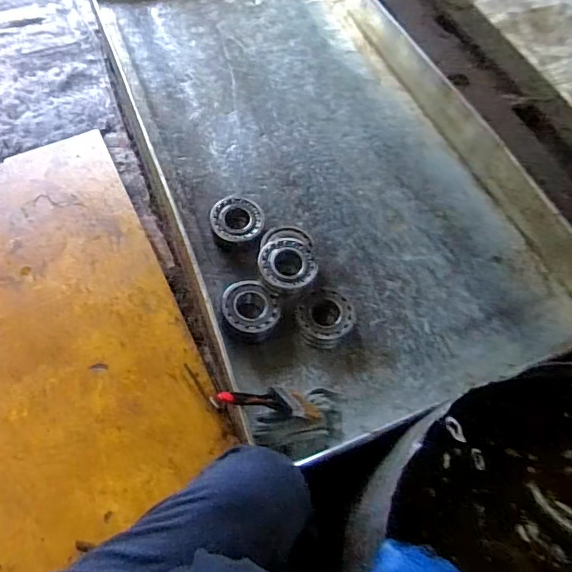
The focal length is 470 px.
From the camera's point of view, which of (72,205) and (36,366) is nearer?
(36,366)

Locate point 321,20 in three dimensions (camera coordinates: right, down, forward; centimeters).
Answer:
(9.3, -74.0, 135.5)

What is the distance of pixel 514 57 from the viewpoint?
1.290 meters

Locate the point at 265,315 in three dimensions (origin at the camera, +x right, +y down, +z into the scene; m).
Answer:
(-0.042, 0.056, 0.889)

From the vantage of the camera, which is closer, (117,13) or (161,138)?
(161,138)

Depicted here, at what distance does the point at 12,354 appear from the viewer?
943mm

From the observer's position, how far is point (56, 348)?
96.0 cm

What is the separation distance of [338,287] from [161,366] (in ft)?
1.308

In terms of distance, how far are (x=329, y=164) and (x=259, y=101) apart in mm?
255

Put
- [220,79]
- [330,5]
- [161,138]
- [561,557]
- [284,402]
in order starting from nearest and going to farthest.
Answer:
[561,557] < [284,402] < [161,138] < [220,79] < [330,5]

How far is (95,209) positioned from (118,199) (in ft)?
0.195

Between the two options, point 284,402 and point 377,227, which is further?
point 377,227

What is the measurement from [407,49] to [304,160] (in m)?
0.394

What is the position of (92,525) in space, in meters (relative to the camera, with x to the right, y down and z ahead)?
(-0.357, 0.440, 0.820)

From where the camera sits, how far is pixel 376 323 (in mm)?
938

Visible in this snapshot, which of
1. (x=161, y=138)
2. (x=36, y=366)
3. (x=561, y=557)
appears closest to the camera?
(x=561, y=557)

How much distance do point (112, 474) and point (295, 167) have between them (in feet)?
2.492

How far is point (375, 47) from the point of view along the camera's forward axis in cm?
127.4

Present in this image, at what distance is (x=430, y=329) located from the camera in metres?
0.936

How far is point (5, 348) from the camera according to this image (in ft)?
3.105

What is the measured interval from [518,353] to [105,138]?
3.584 feet

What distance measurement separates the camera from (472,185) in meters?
1.083

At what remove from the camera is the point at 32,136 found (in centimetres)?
122.7
